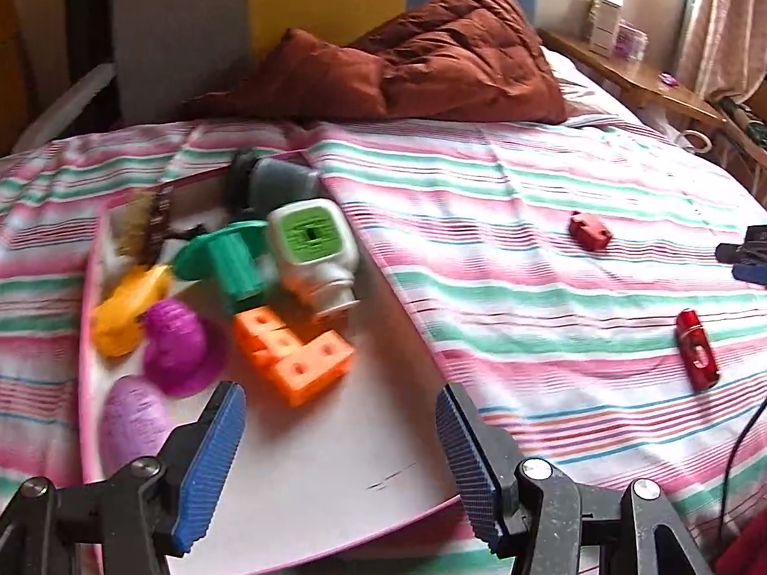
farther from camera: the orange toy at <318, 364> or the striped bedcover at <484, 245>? striped bedcover
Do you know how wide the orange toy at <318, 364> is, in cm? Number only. 2.5
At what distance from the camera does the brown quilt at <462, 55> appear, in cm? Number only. 46.2
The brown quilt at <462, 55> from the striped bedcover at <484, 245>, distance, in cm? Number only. 32.6
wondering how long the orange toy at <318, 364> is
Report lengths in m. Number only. 0.046
